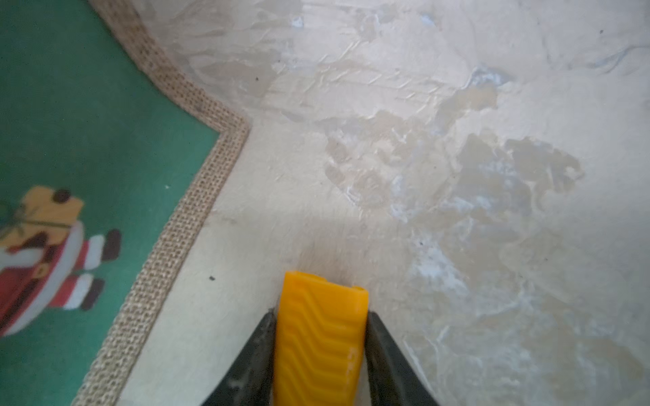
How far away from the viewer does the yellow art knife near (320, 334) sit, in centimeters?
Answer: 8.5 cm
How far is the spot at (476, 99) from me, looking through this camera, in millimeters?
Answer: 124 mm
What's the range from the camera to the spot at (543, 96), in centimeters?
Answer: 12.4 cm
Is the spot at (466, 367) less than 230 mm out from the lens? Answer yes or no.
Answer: Yes
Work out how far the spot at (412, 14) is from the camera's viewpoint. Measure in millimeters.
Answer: 137 mm
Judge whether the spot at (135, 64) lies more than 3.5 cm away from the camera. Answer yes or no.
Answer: Yes
